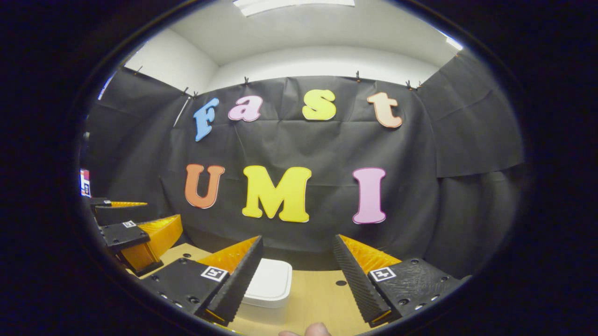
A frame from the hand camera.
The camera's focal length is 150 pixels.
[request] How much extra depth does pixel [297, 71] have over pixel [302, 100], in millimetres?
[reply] It's 133 mm deeper.
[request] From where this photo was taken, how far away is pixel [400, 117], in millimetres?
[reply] Somewhere near 653 mm.
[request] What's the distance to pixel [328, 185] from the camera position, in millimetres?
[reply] The depth is 692 mm.
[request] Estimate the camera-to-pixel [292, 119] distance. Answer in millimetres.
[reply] 786 mm, roughly.
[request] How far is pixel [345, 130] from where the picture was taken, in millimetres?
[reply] The depth is 724 mm.
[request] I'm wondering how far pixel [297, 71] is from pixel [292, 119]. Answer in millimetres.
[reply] I'd say 608 mm.
